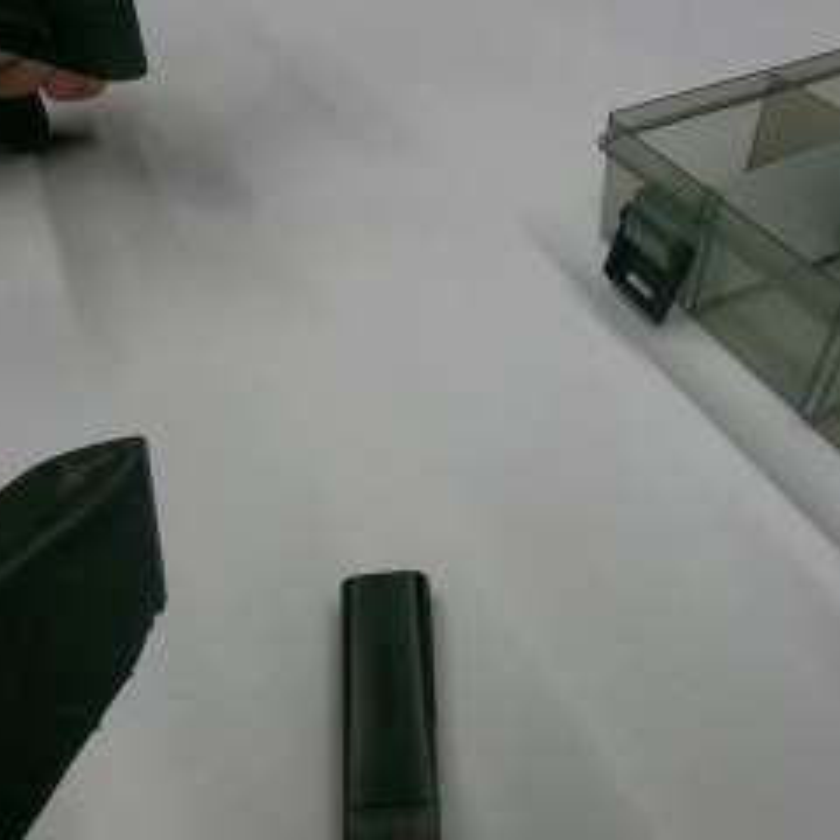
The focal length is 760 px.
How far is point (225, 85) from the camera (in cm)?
34.0
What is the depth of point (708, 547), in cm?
17.1
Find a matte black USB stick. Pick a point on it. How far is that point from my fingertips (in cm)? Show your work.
Where the fingertips would meet: pixel (520, 463), depth ≈ 11.2 cm
Matte black USB stick: pixel (404, 722), depth ≈ 13.8 cm
Ahead = object depth - fingertip depth = 13.8 - 11.2 = 2.6 cm
Right of the fingertips ≈ -1.9 cm
Down from the fingertips ≈ 4.9 cm
Distance = √(ahead² + right² + down²) = √(2.6² + (-1.9)² + 4.9²) = 5.9 cm
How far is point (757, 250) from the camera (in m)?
0.183
